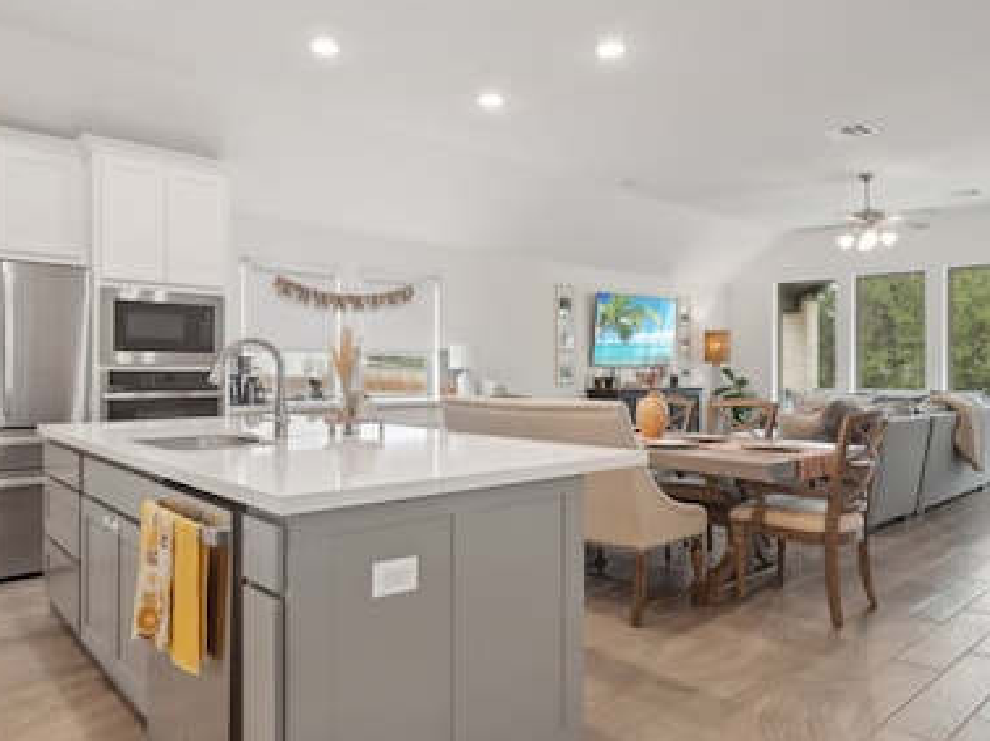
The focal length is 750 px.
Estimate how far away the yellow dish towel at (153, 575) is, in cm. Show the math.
Edge pixels: (161, 504), (150, 643)
True span ~ 34.8 cm
Apparent span = sqrt((161 - 150)**2 + (643 - 504)**2) = 139 px
Distance from the camera = focal length * true span / apparent span = 750 * 34.8 / 139 = 187.8 cm
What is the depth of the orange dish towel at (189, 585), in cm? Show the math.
Edge pixels: (193, 519), (185, 673)
True span ~ 35.7 cm
Apparent span = sqrt((193 - 185)**2 + (673 - 519)**2) = 154 px
Distance from the camera = focal length * true span / apparent span = 750 * 35.7 / 154 = 173.9 cm
